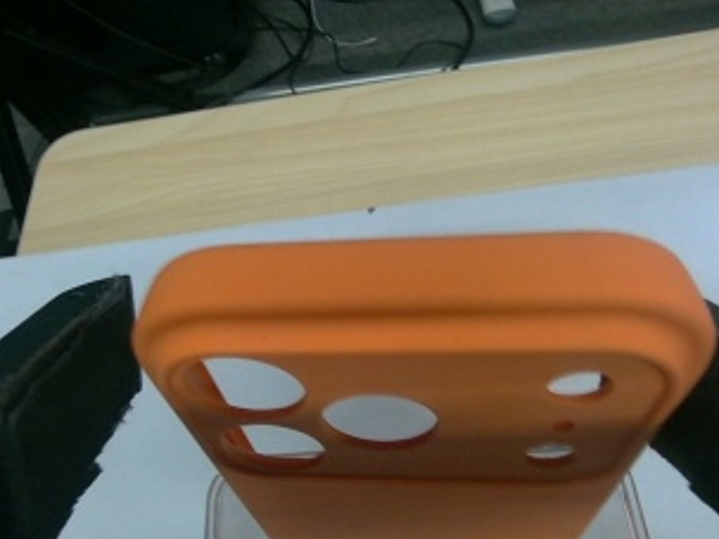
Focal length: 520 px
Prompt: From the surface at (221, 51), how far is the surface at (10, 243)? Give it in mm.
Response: 648

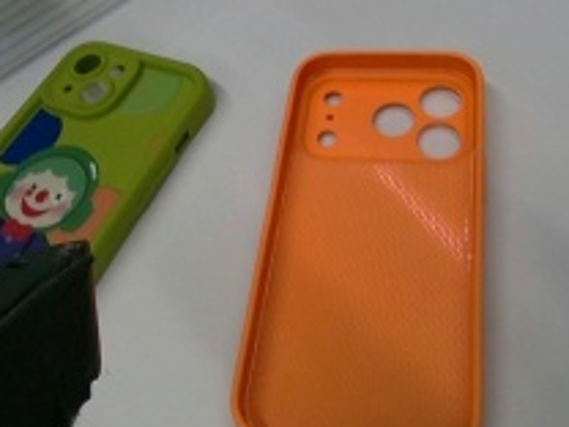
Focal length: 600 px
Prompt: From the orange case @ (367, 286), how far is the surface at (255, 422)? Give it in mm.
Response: 56

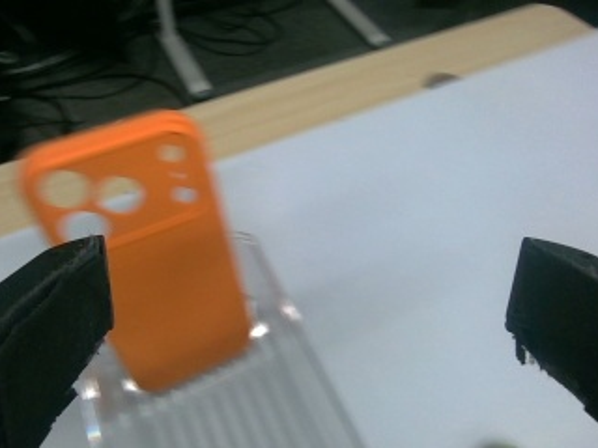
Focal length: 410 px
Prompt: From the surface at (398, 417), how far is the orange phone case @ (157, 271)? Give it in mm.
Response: 167

